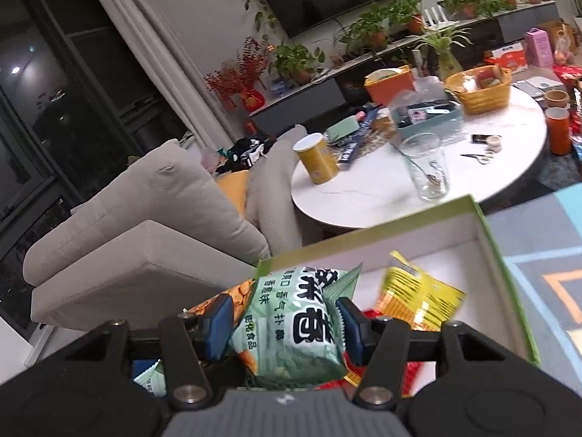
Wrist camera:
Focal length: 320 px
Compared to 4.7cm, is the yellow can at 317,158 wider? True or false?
true
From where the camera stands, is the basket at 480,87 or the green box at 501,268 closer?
the green box
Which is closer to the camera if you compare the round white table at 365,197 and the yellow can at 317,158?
the round white table
